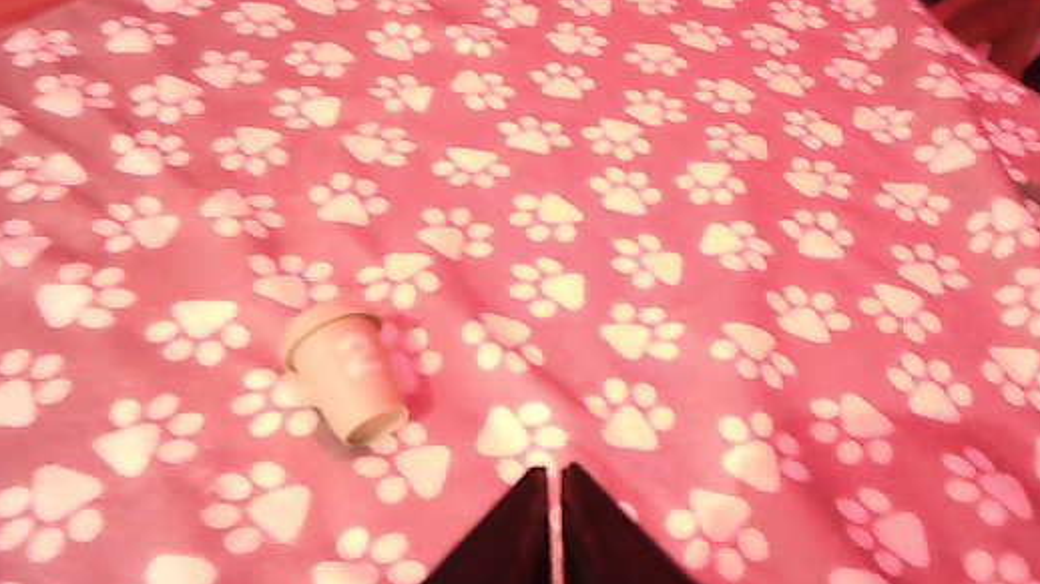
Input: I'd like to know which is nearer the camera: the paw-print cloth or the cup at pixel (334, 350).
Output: Comparing how far the paw-print cloth and the cup at pixel (334, 350) are from the camera, the nearer is the cup.
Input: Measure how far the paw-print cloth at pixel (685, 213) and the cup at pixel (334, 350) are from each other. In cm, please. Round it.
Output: In the real scene, the paw-print cloth at pixel (685, 213) and the cup at pixel (334, 350) are separated by 19 centimetres, point to point.
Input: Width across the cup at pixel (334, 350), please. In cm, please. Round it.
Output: In reality, the cup at pixel (334, 350) is 3 centimetres wide.
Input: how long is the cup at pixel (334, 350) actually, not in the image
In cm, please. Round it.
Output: The estimate for the length of the cup at pixel (334, 350) is 5 centimetres.
